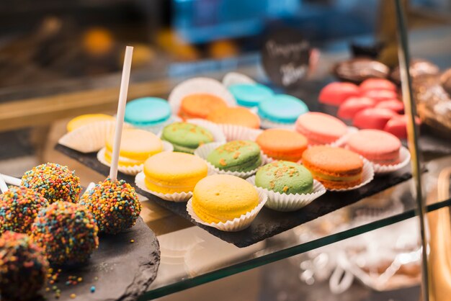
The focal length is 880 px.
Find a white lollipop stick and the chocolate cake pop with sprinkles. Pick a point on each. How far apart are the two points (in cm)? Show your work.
White lollipop stick: pixel (121, 112), depth ≈ 54.7 cm
Chocolate cake pop with sprinkles: pixel (65, 232), depth ≈ 51.5 cm
Difference across the image ≈ 7.7 cm
Depth difference = 54.7 − 51.5 = 3.2 cm
Distance = √(difference across the image² + depth difference²) = √(7.7² + 3.2²) = 8.3 cm
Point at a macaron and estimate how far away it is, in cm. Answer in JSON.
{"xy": [223, 198], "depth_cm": 59.8}
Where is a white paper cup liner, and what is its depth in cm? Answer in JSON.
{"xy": [235, 221], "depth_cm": 59.1}
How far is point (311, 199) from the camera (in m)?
0.639
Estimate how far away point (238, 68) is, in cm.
89.1
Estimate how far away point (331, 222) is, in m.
0.625
